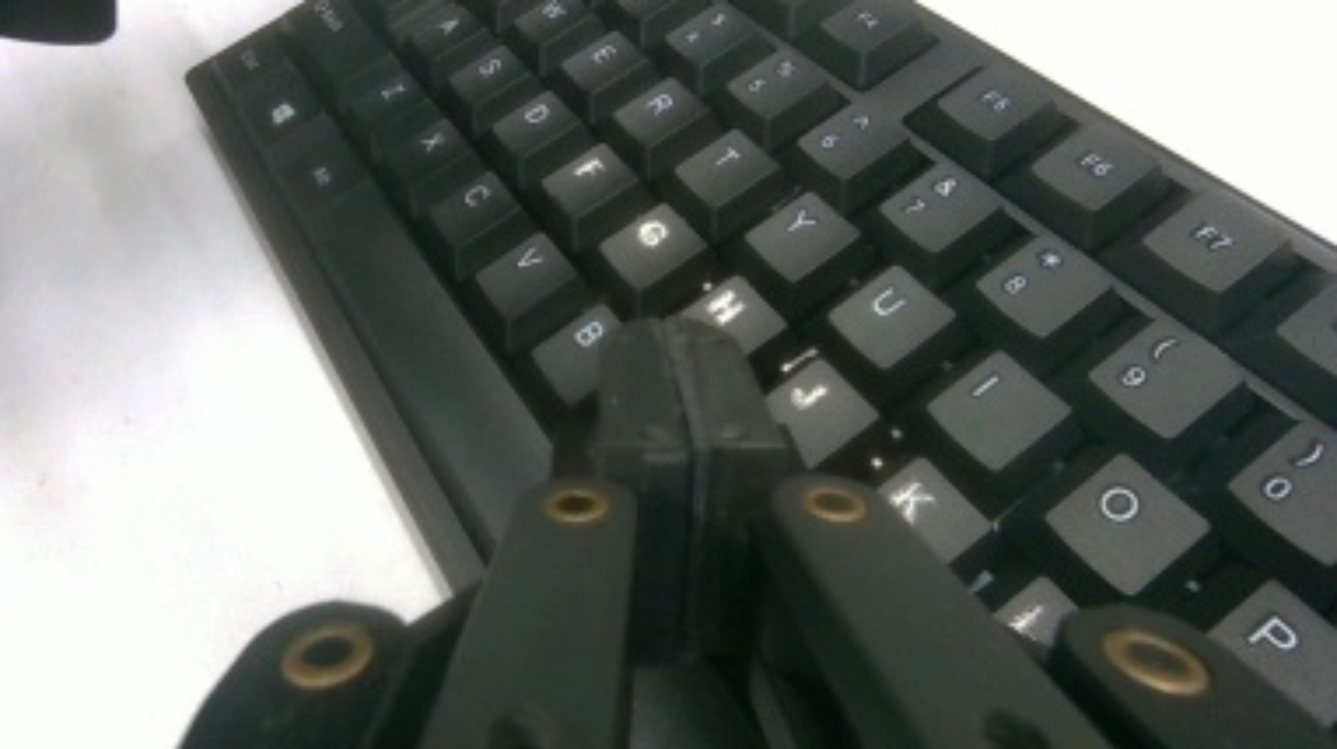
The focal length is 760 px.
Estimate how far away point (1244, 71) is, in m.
0.149
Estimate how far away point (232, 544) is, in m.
0.133
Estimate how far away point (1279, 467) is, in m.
0.090
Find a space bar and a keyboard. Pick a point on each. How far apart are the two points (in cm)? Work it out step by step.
Space bar: at (463, 411), depth: about 11.8 cm
Keyboard: at (603, 120), depth: about 14.5 cm
Difference across the image: about 5.7 cm
Depth difference = 14.5 - 11.8 = 2.7 cm
Straight-line distance = sqrt(difference across the image^2 + depth difference^2) = sqrt(5.7^2 + 2.7^2) = 6.3 cm
